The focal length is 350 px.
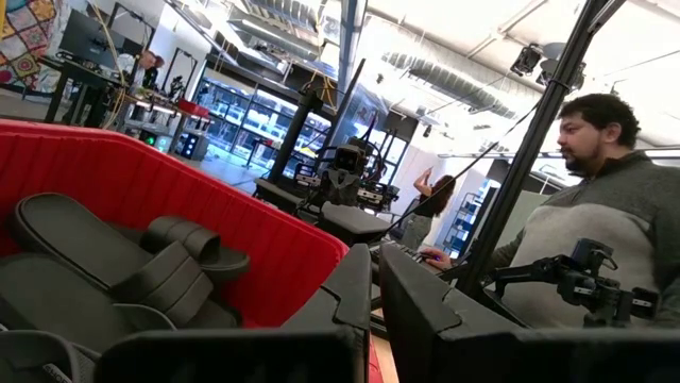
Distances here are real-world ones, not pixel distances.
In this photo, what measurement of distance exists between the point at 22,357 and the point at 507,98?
16.272 feet

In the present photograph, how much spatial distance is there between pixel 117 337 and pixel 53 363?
0.060 meters

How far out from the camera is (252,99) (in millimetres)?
5962

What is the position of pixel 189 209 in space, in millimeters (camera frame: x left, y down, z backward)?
(257, 23, -576)

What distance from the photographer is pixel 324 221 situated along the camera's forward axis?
118.1 cm

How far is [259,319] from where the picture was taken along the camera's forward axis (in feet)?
1.963

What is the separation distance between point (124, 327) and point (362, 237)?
100.2 cm

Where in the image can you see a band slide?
(182, 255)

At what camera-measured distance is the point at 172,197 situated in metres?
0.572

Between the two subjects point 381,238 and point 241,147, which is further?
point 241,147

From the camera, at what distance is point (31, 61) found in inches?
185.51

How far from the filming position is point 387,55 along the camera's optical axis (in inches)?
174.31

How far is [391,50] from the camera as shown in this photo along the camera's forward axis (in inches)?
173.76

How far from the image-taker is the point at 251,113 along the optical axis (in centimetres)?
595.5

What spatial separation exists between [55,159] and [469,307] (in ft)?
1.774

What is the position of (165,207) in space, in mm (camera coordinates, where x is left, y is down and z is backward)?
(297, 21, -572)

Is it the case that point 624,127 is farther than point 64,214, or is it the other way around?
point 624,127

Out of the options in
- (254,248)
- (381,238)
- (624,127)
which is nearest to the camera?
(254,248)
